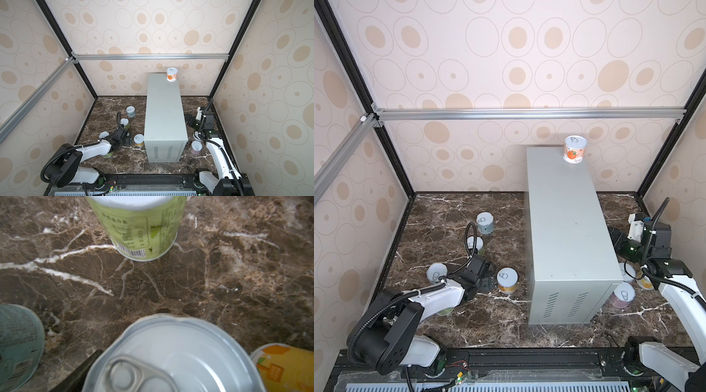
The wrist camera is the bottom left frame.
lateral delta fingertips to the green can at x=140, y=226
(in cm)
Around 0.8 cm left.
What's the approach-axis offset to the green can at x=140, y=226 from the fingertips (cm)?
It's 1.8 cm.
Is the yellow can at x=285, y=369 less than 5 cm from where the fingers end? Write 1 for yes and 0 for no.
0
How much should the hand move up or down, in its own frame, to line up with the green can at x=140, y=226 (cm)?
Looks like 9.2 cm up.
